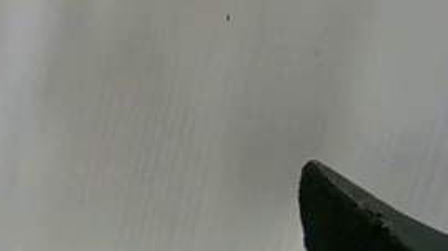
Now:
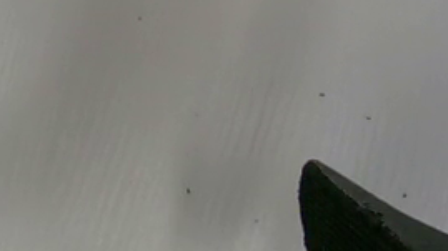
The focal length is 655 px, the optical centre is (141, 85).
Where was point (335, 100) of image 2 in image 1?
out of view
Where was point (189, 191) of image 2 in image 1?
hidden
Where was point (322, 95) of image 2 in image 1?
out of view
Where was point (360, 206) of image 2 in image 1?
on the gripper
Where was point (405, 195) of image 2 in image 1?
out of view
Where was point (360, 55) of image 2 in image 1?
out of view
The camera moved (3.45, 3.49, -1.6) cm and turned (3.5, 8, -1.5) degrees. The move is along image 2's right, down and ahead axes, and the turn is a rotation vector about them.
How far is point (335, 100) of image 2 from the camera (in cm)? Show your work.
In image 1: out of view, so can't triangulate
Depth: about 26.9 cm
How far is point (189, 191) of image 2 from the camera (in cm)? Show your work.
In image 1: hidden, so can't triangulate
Depth: about 28.3 cm
